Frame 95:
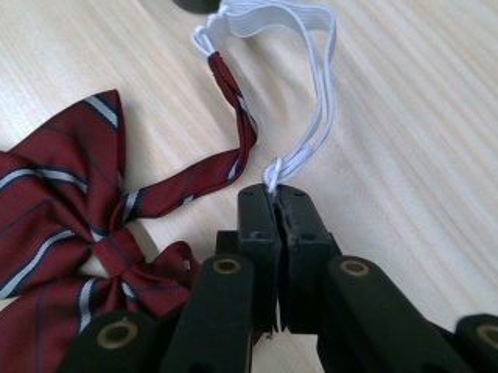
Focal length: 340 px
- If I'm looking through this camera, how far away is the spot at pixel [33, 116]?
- Approximately 5.8 inches
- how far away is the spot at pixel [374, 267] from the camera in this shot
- Approximately 2.8 inches
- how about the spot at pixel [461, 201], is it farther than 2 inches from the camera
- Yes
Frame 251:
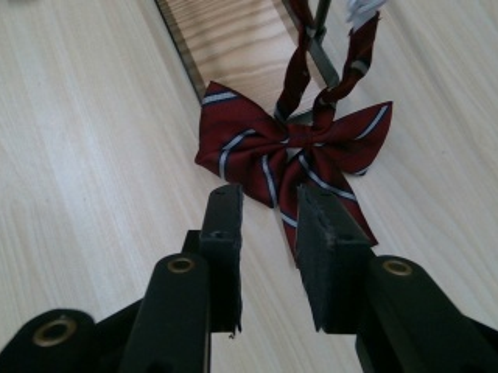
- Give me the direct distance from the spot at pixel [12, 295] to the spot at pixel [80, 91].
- Approximately 6.4 inches
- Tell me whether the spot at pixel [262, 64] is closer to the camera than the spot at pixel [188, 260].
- No
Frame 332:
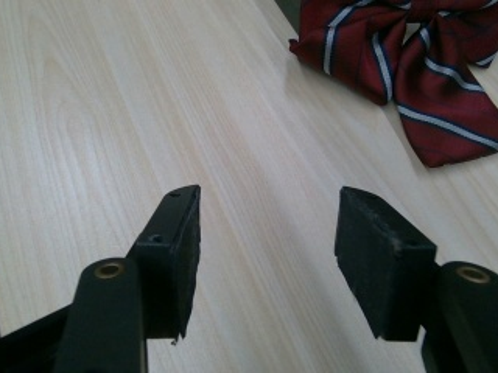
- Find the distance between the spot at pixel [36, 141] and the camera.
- Approximately 8.0 inches
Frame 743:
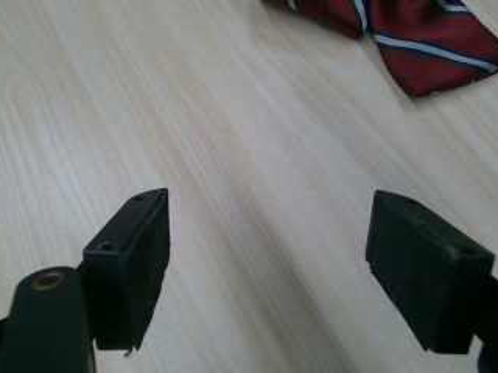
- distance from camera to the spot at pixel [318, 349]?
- Approximately 5.6 inches
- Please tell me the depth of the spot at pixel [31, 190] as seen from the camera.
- Approximately 6.6 inches
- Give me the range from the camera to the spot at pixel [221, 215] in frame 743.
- Approximately 6.4 inches
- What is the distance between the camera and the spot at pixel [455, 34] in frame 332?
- Approximately 7.7 inches
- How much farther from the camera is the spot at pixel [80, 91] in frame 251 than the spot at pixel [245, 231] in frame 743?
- 4.2 inches
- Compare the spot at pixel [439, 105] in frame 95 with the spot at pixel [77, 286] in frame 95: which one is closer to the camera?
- The spot at pixel [77, 286] in frame 95
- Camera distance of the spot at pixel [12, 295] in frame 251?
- Approximately 9.2 inches
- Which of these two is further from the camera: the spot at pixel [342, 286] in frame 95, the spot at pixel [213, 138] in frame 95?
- The spot at pixel [213, 138] in frame 95
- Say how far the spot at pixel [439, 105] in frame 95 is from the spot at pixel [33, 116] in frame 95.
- Approximately 7.2 inches
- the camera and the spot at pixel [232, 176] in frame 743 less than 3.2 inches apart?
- No
